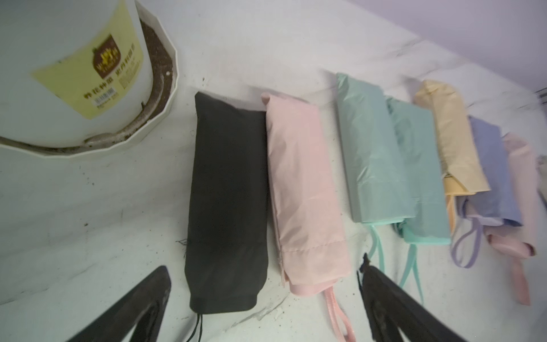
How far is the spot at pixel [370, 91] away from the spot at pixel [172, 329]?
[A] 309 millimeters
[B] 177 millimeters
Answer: A
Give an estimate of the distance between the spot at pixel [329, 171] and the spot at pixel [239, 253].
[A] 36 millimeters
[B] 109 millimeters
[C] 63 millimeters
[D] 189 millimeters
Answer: B
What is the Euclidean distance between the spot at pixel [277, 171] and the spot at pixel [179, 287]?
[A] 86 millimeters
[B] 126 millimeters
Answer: B
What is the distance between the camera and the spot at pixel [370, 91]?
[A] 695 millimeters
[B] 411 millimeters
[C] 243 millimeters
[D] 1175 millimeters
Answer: C
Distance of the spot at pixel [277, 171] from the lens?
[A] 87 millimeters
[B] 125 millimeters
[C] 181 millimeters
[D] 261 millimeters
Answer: C
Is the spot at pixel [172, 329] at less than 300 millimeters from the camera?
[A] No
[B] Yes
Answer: B
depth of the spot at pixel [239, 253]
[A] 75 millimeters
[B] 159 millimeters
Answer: B
